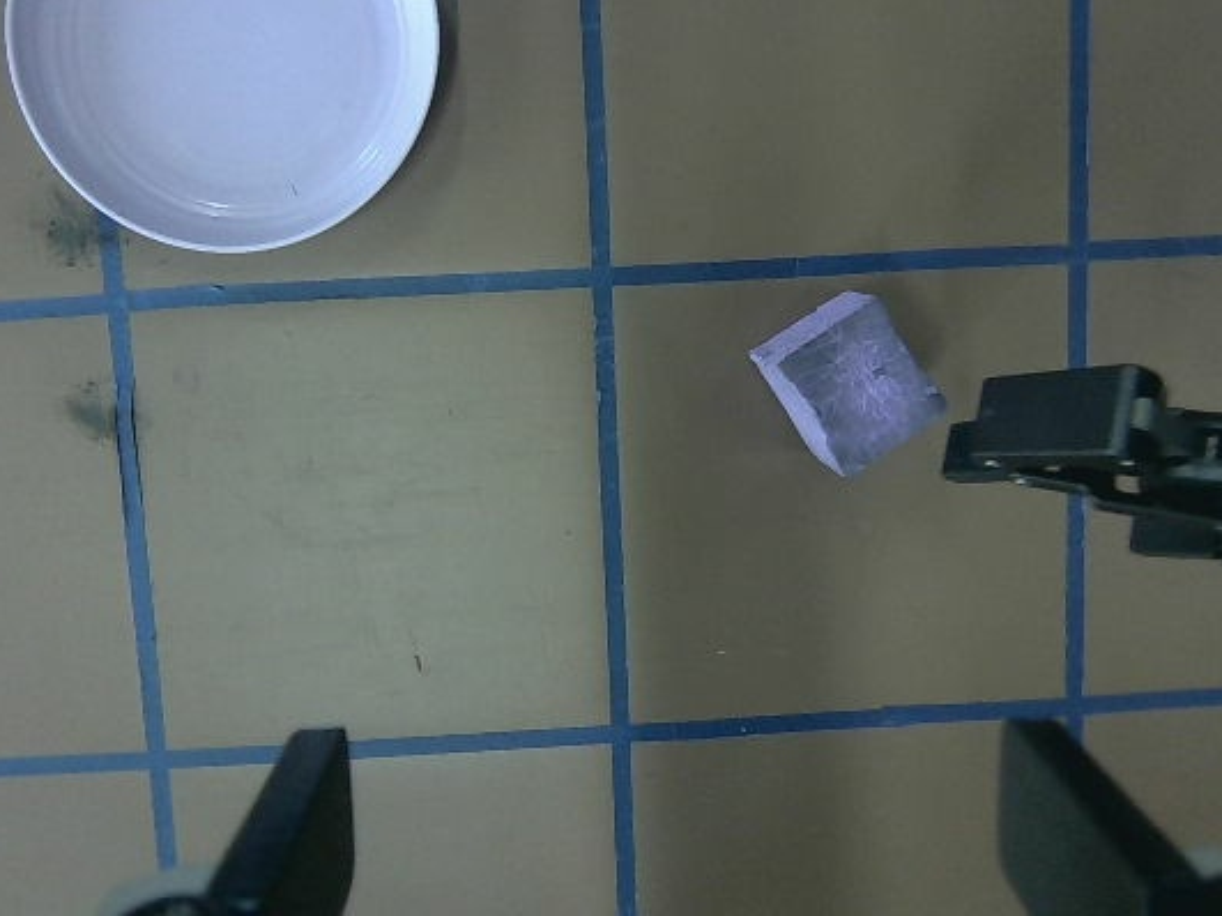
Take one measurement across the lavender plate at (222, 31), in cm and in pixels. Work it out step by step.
True span ≈ 19.8 cm
Edge pixels: (5, 32), (438, 32)
Span in the image = 438 - 5 = 433 px
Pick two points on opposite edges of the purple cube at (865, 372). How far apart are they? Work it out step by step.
True span ≈ 6.5 cm
Edge pixels: (792, 420), (906, 346)
Span in the image = sqrt((906 - 792)^2 + (420 - 346)^2) = 136 px
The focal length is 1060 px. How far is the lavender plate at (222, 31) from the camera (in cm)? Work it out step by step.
Depth = focal length * true span / span in the image = 1060 * 19.8 / 433 = 48.5 cm
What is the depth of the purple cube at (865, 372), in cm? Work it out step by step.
Depth = focal length * true span / span in the image = 1060 * 6.5 / 136 = 50.7 cm
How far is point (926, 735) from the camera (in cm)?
55.9
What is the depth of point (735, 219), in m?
0.53
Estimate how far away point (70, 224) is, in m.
0.52
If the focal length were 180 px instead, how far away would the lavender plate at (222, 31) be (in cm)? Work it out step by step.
Depth = focal length * true span / span in the image = 180 * 19.8 / 433 = 8.2 cm
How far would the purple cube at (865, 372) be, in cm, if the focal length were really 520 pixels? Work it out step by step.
Depth = focal length * true span / span in the image = 520 * 6.5 / 136 = 24.9 cm
